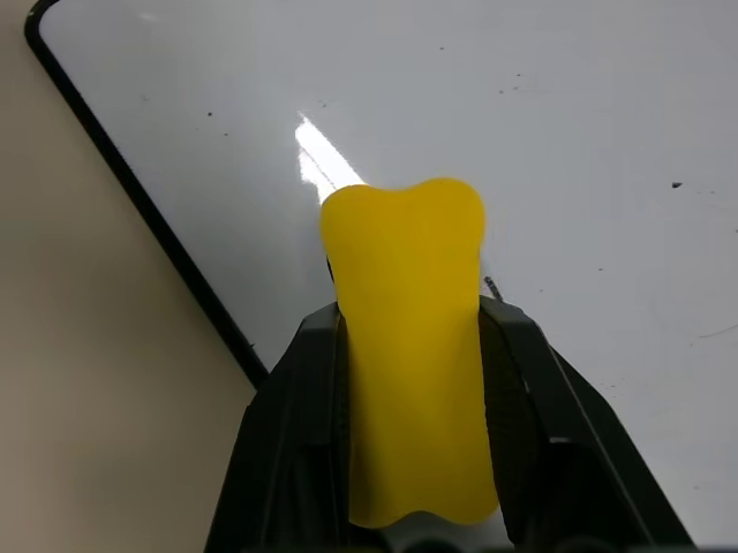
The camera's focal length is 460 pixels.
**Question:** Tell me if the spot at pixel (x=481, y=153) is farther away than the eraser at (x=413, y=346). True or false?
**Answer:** true

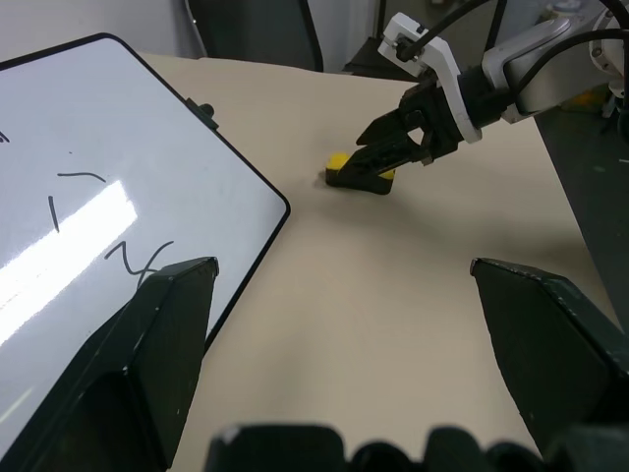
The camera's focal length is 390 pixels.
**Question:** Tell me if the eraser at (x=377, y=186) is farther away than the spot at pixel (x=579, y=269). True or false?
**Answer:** true

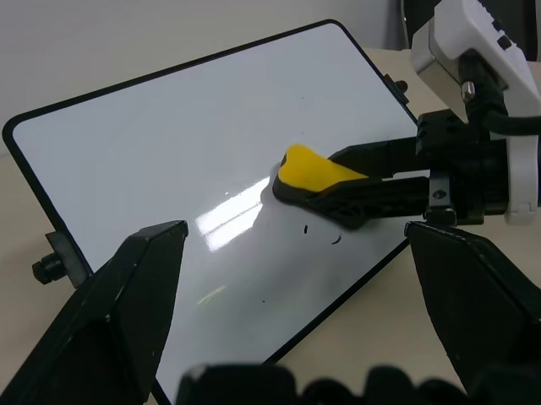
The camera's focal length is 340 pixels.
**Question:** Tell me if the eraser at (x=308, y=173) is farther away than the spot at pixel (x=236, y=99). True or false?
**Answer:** false

